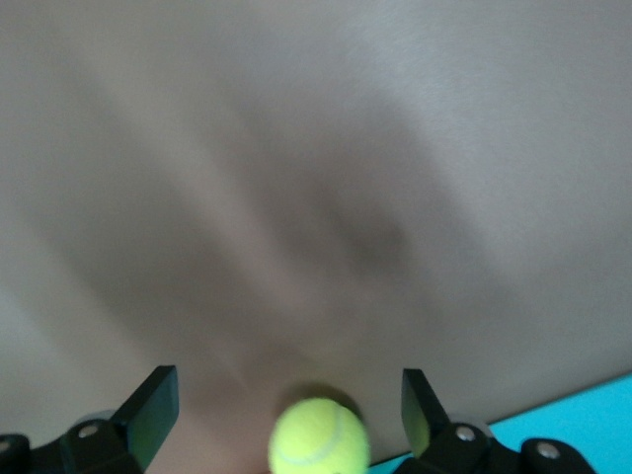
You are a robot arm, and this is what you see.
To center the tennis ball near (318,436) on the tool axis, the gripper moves 1.1 cm to the right and 7.7 cm down.
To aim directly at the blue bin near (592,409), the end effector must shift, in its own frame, down.
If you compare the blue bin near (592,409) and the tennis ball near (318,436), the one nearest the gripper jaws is the tennis ball.
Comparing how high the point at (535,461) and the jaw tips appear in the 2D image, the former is lower.
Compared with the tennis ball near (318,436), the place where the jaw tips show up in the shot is higher.
